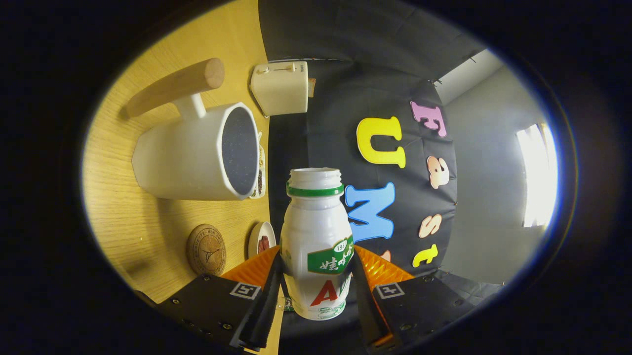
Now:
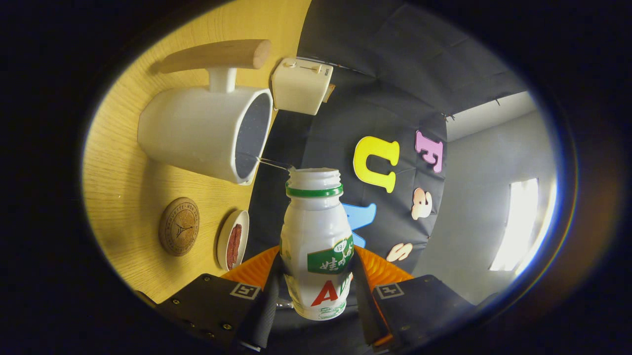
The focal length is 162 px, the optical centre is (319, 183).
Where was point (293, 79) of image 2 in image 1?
[271, 83]
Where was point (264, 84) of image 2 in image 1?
[245, 96]
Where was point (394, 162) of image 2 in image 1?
[398, 137]
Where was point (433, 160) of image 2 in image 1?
[436, 126]
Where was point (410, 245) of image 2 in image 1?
[438, 216]
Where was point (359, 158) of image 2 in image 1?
[363, 141]
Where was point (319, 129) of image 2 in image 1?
[315, 124]
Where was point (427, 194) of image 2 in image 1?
[441, 160]
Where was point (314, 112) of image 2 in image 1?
[304, 109]
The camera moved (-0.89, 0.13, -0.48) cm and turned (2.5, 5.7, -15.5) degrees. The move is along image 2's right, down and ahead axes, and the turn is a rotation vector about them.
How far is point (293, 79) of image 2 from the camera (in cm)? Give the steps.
Match in image 1: (271, 83)
Lens distortion: too large to triangulate
Depth ≈ 41.1 cm
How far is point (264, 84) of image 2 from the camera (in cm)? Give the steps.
Match in image 1: (245, 96)
Lens distortion: too large to triangulate
Depth ≈ 38.3 cm
